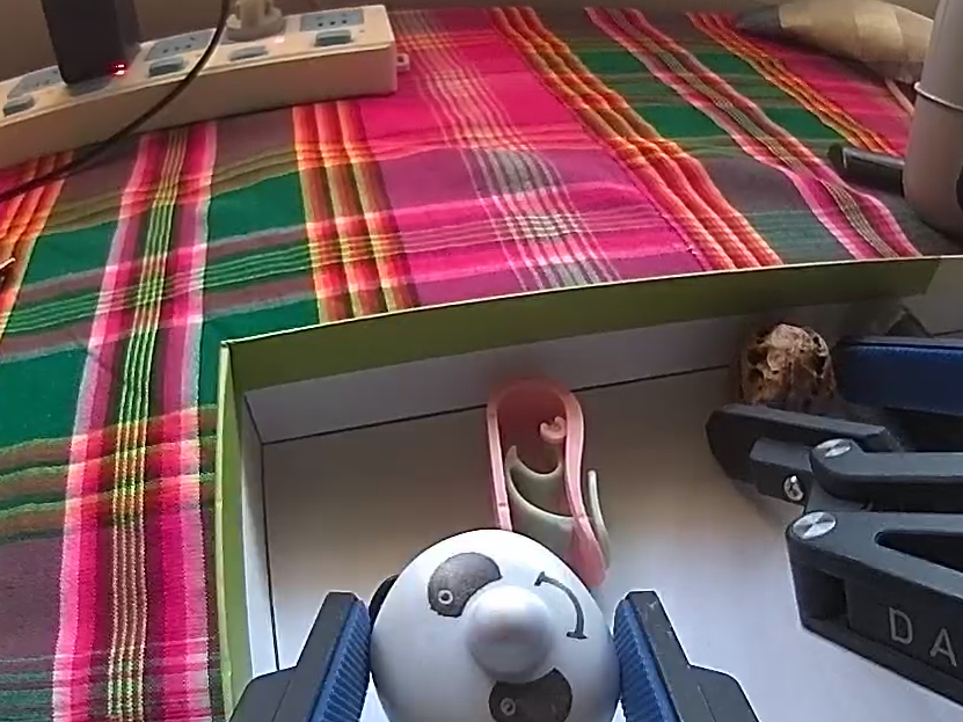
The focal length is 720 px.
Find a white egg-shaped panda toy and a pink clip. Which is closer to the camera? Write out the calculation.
White egg-shaped panda toy: pixel (491, 648), depth ~ 10.4 cm
Pink clip: pixel (537, 423), depth ~ 15.9 cm
Compare the depths: 10.4 < 15.9
Answer: white egg-shaped panda toy
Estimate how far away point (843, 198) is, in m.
0.263
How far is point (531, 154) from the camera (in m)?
0.274
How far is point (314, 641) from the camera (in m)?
0.102
